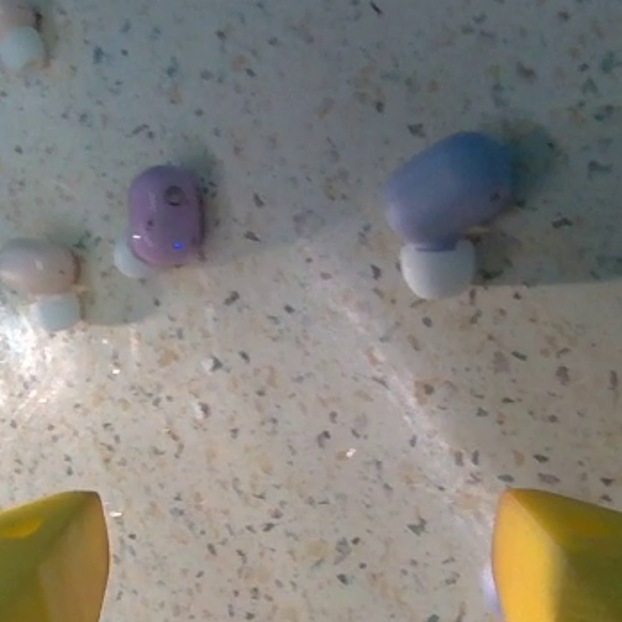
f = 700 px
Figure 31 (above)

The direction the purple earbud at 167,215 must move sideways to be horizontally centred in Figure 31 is right.
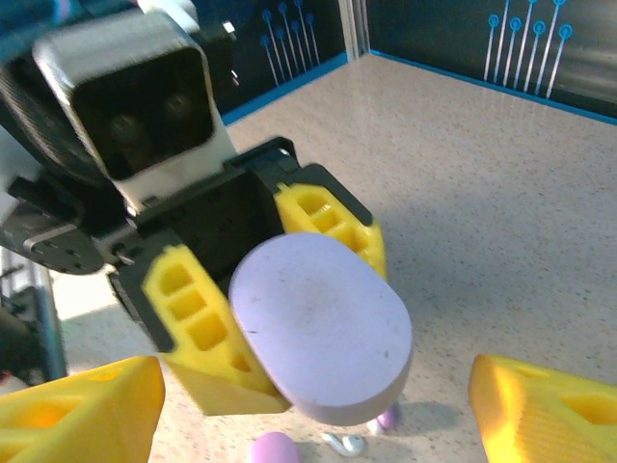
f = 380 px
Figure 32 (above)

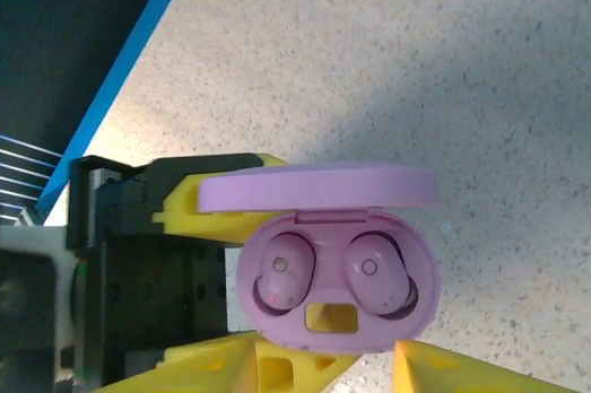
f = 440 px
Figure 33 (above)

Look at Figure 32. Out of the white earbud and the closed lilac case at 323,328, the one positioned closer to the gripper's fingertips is the closed lilac case.
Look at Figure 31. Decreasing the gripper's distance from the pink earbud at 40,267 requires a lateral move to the left.
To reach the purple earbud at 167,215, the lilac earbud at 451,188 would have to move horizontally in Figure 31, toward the left.
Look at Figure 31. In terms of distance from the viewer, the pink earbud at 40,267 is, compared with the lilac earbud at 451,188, farther.
